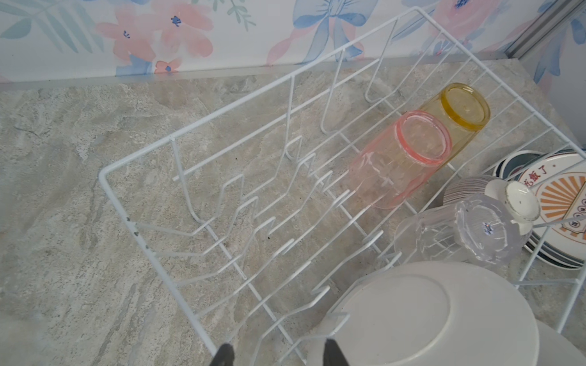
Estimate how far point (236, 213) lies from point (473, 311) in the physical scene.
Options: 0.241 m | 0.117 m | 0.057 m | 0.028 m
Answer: 0.241 m
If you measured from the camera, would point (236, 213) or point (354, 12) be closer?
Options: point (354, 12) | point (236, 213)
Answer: point (236, 213)
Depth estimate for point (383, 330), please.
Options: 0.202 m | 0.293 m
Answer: 0.202 m
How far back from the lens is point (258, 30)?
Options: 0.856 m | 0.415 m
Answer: 0.415 m
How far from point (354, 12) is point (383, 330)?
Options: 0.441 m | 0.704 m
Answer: 0.441 m
